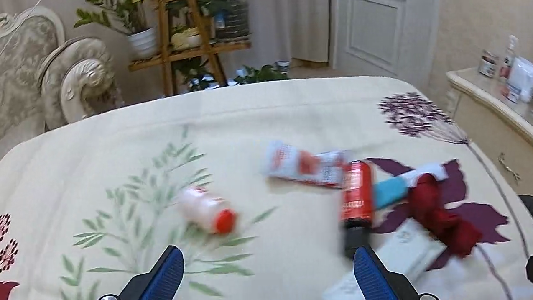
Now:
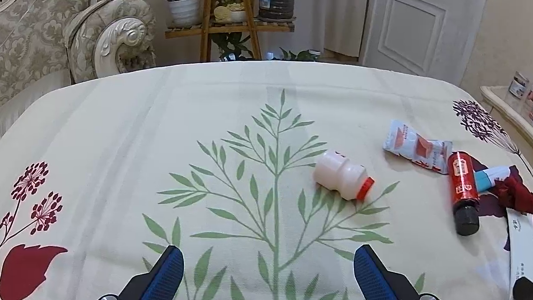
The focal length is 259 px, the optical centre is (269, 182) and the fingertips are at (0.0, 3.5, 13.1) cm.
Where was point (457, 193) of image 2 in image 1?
[343, 212]
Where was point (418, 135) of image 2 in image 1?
[302, 152]
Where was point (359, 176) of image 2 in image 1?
[212, 210]
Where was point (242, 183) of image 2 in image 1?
[130, 223]
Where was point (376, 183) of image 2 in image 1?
[244, 212]
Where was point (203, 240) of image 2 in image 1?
[95, 274]
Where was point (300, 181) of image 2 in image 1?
[177, 217]
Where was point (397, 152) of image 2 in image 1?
[276, 174]
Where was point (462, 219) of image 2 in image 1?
[343, 243]
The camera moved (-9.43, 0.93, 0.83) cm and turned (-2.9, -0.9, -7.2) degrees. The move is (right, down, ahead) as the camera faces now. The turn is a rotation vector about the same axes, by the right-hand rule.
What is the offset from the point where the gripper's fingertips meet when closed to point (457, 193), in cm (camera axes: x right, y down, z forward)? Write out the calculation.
Same point in image 1: (343, 212)
Lens distortion: too large to triangulate
Depth ≈ 15.9 cm
Right of the camera ≈ 14.4 cm
Down from the camera ≈ 0.9 cm
Offset = (right, down, depth) - fingertips = (14.4, 0.9, 15.9) - (0.0, 3.5, 13.1) = (14.4, -2.6, 2.8) cm
Would the fingertips close on that exact spot? no
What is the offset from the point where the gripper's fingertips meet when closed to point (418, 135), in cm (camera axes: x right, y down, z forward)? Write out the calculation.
Same point in image 1: (302, 152)
Lens distortion: too large to triangulate
Depth ≈ 19.1 cm
Right of the camera ≈ 12.6 cm
Down from the camera ≈ -3.9 cm
Offset = (right, down, depth) - fingertips = (12.6, -3.9, 19.1) - (0.0, 3.5, 13.1) = (12.6, -7.4, 6.0) cm
Would the fingertips close on that exact spot? no
